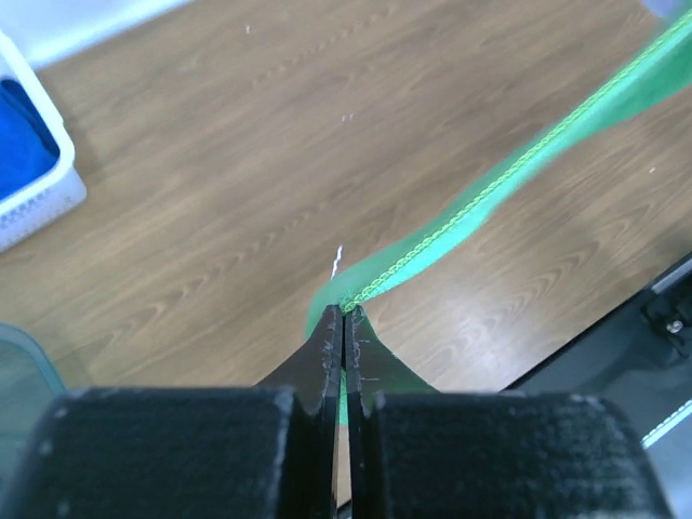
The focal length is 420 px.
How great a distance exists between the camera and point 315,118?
57.1 cm

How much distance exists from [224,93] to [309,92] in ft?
0.390

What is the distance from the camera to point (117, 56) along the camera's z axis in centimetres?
60.3

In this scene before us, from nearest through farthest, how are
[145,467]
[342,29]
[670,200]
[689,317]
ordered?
1. [145,467]
2. [689,317]
3. [670,200]
4. [342,29]

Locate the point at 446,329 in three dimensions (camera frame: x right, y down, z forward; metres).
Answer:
(0.117, 0.084, 0.494)

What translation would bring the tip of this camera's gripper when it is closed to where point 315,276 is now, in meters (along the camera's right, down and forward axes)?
(-0.036, 0.005, 0.364)

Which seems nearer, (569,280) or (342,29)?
(569,280)

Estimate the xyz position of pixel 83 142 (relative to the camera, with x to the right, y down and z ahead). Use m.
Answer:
(-0.353, -0.154, 0.565)

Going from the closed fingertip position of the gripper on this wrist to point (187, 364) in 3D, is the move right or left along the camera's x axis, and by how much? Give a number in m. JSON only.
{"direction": "left", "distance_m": 0.181}

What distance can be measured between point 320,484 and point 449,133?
1.836ft

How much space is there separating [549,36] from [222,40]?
0.479 m

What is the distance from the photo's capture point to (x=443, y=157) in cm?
55.5

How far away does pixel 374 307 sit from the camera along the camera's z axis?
1.646ft

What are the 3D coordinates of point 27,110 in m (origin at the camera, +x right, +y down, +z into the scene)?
(-0.389, -0.178, 0.513)

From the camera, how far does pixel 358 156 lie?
55.6 centimetres

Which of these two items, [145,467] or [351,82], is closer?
[145,467]

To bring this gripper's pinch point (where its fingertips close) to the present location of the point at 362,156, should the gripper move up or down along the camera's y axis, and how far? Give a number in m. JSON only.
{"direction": "up", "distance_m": 0.151}

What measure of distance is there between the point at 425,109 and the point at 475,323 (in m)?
0.294

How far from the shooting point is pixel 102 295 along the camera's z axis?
19.95 inches

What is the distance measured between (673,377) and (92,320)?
0.677 metres

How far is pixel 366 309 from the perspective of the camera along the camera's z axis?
0.502 m

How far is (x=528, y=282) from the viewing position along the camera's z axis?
20.04 inches

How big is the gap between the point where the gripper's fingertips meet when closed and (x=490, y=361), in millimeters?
387

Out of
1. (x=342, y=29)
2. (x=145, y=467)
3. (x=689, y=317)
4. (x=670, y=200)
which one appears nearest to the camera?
(x=145, y=467)

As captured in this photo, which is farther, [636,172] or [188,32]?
[188,32]

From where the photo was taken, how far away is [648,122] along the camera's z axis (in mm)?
571

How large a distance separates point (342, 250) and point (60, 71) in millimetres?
481
